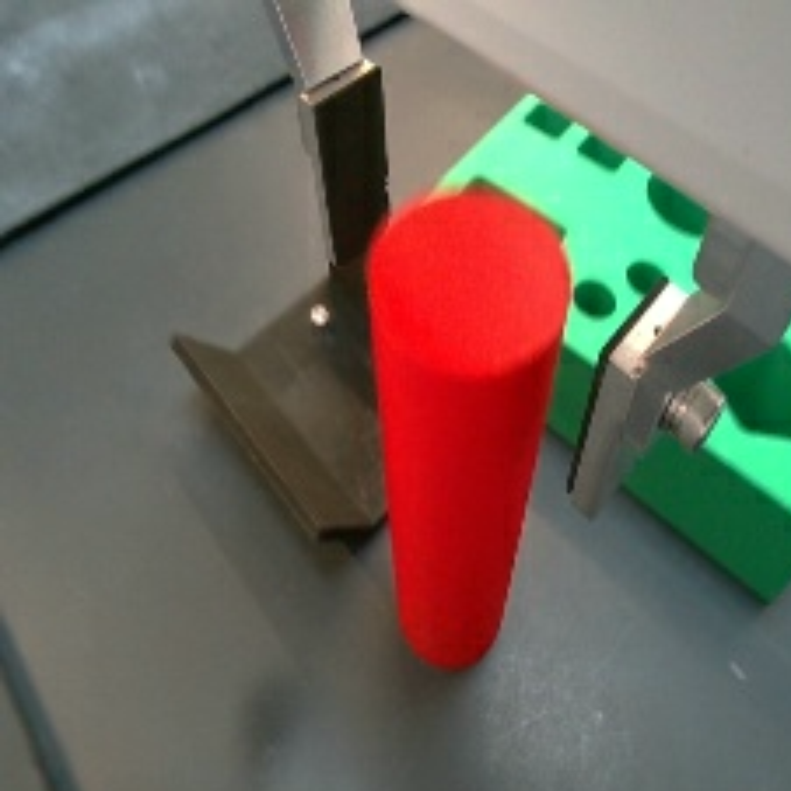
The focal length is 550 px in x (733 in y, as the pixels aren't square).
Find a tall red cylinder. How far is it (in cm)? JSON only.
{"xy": [467, 292], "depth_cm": 13.0}
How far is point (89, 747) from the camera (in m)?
0.224
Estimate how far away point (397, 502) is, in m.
0.172
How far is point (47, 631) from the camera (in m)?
0.245
